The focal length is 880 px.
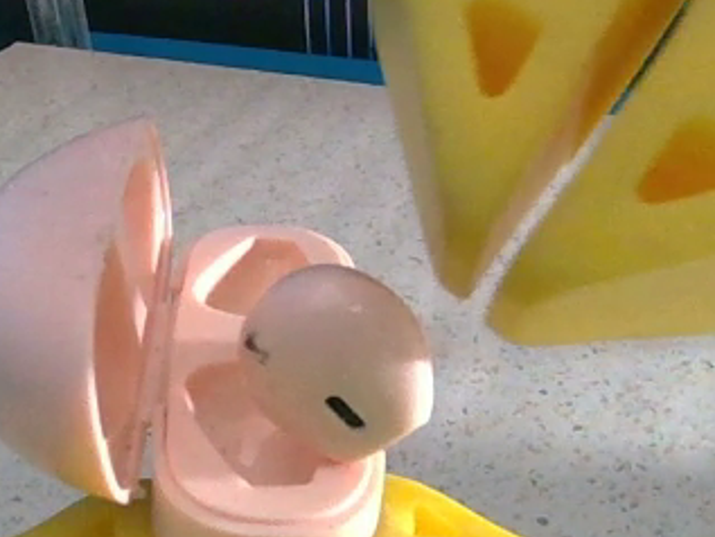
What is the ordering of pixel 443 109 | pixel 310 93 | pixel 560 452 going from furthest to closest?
pixel 310 93 → pixel 560 452 → pixel 443 109

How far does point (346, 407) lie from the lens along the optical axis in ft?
0.218

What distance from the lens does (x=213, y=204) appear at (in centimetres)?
51.5

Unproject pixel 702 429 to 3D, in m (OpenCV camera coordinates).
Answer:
(0.132, 0.062, 0.361)

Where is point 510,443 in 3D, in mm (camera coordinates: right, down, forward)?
(59, 68, 357)

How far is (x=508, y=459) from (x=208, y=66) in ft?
1.464

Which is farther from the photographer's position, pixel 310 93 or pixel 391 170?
pixel 310 93

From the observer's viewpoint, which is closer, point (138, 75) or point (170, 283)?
point (170, 283)

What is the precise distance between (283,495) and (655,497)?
0.964 feet

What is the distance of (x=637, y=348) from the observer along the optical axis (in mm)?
401

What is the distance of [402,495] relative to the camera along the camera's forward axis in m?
0.083

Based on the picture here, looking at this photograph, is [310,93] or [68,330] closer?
[68,330]

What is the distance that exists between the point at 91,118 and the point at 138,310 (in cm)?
57.2

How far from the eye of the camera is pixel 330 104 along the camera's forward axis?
0.623m

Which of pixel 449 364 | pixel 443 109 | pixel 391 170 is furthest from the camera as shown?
pixel 391 170

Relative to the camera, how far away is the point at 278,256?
101mm

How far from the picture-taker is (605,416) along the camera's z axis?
36.8 centimetres

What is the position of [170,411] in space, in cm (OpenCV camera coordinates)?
(-1.6, 1.2, 7.4)

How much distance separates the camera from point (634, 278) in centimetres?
5.7

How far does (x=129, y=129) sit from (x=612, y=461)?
298mm

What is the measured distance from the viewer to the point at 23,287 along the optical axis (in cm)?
6.7

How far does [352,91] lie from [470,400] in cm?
32.5

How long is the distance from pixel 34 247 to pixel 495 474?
11.62 inches
